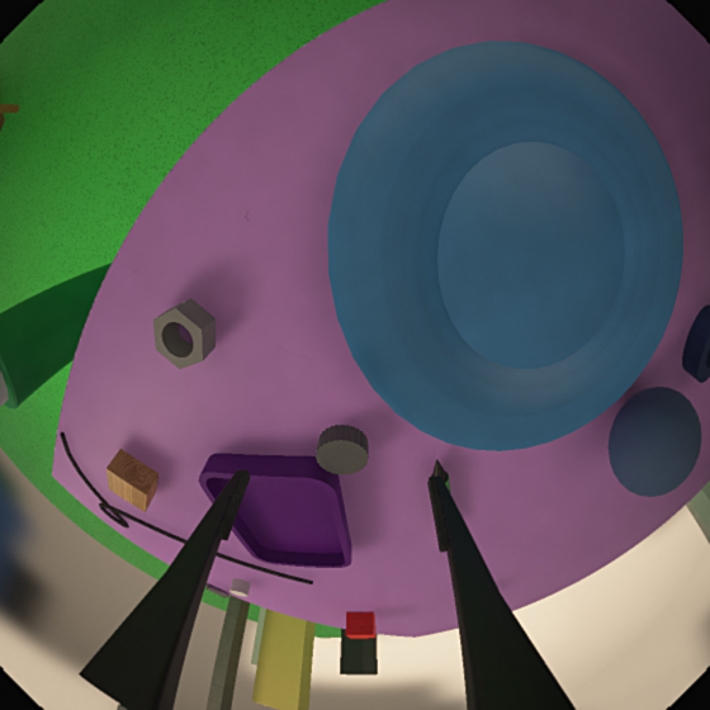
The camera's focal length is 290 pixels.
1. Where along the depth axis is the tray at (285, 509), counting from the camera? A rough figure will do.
18cm.
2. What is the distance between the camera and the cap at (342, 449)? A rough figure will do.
Depth: 14cm.
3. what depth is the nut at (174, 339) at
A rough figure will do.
Roughly 12cm from the viewpoint.
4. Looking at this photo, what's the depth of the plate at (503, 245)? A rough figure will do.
Close to 10cm.
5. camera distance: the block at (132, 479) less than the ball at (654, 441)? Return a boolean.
false
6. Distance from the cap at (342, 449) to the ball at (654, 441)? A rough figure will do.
About 18cm.
